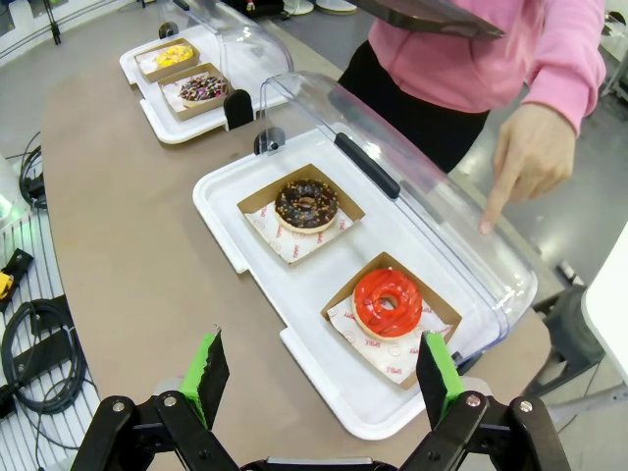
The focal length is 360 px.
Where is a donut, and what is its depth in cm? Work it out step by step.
Position in the image: (383, 285)
Edges: (387, 268), (387, 340)
Size in pixels = 340 - 268 = 72 px
True size ≈ 9.4 cm
Distance from the camera = focal length * true size / size in pixels = 360 * 9.4 / 72 = 47.0 cm
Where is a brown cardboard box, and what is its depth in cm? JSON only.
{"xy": [447, 314], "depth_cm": 45.0}
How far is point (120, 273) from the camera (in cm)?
47.6
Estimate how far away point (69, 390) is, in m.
0.492
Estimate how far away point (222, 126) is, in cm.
64.3
